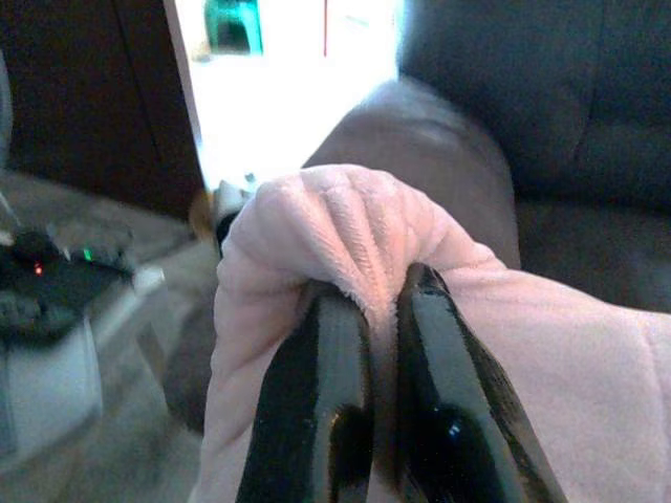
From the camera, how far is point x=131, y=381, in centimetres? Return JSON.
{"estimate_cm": 92.3}

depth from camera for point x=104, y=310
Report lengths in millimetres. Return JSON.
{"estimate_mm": 566}

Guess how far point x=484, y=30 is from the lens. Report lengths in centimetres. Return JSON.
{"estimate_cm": 60.0}

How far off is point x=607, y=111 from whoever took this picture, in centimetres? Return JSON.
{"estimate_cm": 59.8}

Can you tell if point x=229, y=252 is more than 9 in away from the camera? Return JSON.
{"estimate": false}

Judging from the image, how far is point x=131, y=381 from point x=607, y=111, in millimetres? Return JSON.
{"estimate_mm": 1014}

